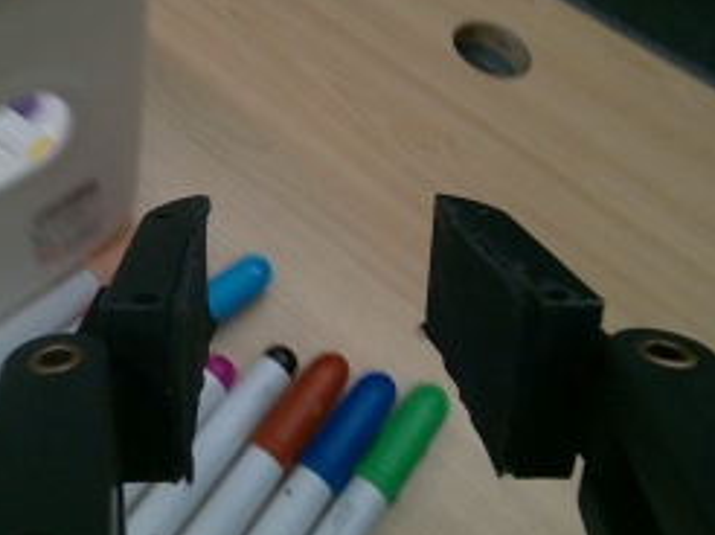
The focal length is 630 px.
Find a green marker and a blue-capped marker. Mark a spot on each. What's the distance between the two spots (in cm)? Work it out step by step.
Green marker: at (402, 443), depth ≈ 21.7 cm
Blue-capped marker: at (321, 475), depth ≈ 20.7 cm
Difference in the image plane ≈ 3.0 cm
Depth difference = 21.7 - 20.7 = 1.0 cm
Distance = √(difference in the image plane² + depth difference²) = √(3.0² + 1.0²) = 3.2 cm
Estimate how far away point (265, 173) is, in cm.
29.3
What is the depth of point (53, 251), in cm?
21.3
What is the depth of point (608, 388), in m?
0.067
